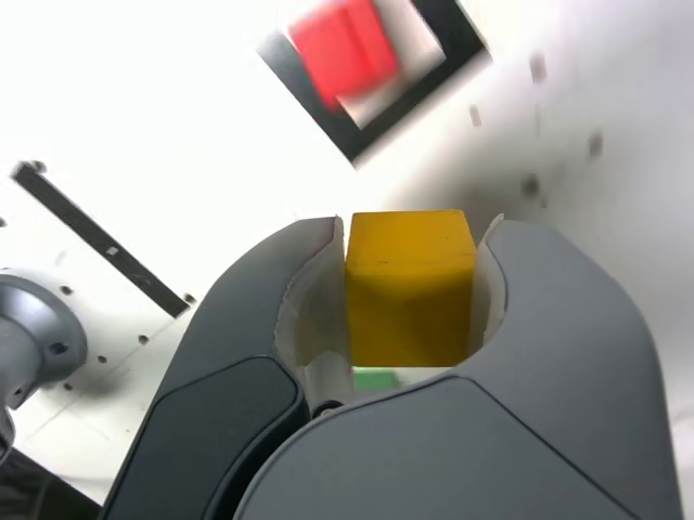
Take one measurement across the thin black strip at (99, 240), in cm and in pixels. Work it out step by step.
True size: about 14.9 cm
Edges: (20, 164), (177, 315)
Size in pixels = sqrt((177 - 20)^2 + (315 - 164)^2) = 218 px
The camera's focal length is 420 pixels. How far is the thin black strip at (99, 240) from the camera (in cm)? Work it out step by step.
Distance from the camera = focal length * true size / size in pixels = 420 * 14.9 / 218 = 28.7 cm
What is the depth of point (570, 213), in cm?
25.9
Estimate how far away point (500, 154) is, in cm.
24.8
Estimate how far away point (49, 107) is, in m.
0.27
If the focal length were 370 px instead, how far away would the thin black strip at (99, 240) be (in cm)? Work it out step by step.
Distance from the camera = focal length * true size / size in pixels = 370 * 14.9 / 218 = 25.3 cm
